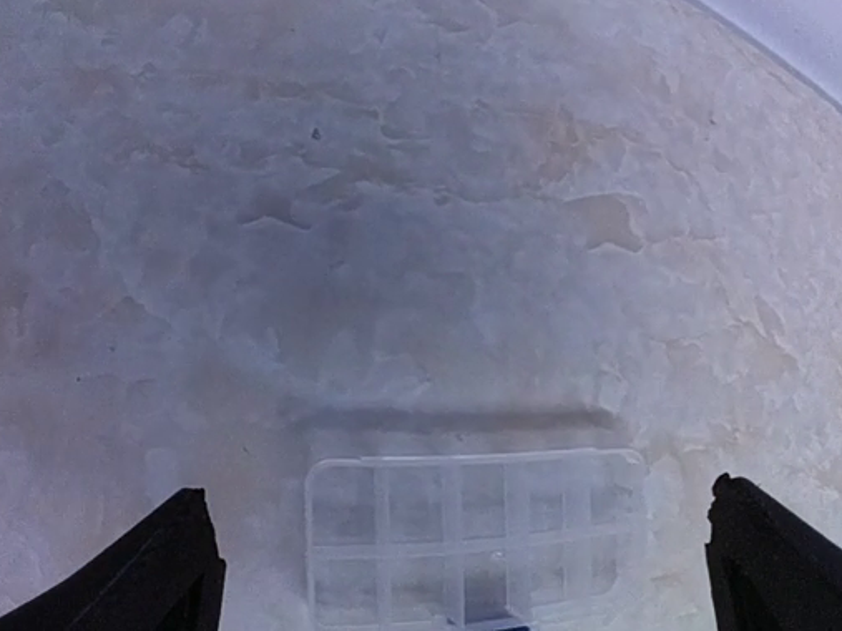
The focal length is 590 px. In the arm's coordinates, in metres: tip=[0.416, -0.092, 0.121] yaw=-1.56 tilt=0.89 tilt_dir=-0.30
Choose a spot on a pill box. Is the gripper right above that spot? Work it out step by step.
Pill box: pixel (480, 540)
Going straight down, the gripper lands at: (352, 489)
Gap right in the image ≈ 0.048 m
Gap up in the image ≈ -0.022 m
Image right, in the arm's axes = (cos(yaw), sin(yaw)) = (cos(-1.56), sin(-1.56)) = (0.011, -1.000)
Image up, in the arm's axes = (-sin(yaw), cos(yaw)) = (1.000, 0.011)
Move = gap right * image right + gap up * image up = 0.048 * (0.011, -1.000) + (-0.022) * (1.000, 0.011) = (-0.021, -0.048) m
Goal = tip + move = (0.416, -0.092) + (-0.021, -0.048) = (0.395, -0.140) m
Length of the move = sqrt((-0.021)^2 + (-0.048)^2) = 0.052 m
Lined up (within 0.02 m)? 0.052 >= 0.02, so no
